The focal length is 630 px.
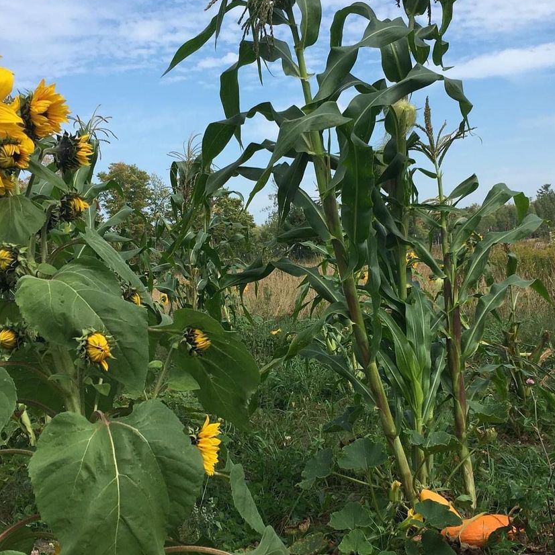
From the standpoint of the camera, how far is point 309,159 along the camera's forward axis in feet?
8.24

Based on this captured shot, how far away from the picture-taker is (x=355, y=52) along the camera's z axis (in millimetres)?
2385

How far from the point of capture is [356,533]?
239 centimetres

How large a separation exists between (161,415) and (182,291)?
446cm

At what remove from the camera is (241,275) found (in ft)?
8.91

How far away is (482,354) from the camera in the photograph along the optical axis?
4264 mm

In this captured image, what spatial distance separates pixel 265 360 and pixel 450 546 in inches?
154

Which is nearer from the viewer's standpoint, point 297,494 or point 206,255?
point 297,494

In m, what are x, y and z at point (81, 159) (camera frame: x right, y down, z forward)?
(-0.46, -0.28, 1.48)

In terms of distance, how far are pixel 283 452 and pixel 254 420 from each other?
79 cm

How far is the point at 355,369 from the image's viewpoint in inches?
169

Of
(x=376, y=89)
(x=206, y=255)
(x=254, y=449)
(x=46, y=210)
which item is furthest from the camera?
(x=206, y=255)

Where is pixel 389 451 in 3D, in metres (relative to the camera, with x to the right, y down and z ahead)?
(0.49, 0.77, 2.75)

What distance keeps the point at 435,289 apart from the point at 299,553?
250 inches

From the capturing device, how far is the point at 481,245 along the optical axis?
294 centimetres

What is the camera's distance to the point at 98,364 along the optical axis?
1178 mm

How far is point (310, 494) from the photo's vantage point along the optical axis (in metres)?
3.07

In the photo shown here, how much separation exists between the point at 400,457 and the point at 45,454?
5.91ft

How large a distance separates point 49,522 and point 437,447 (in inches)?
70.4

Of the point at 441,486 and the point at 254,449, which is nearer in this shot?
the point at 441,486

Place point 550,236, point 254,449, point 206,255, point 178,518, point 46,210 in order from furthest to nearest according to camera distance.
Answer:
point 550,236, point 206,255, point 254,449, point 46,210, point 178,518

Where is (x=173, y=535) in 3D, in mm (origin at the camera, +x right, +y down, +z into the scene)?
(-246, 610, 1453)

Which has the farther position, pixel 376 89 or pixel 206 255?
pixel 206 255
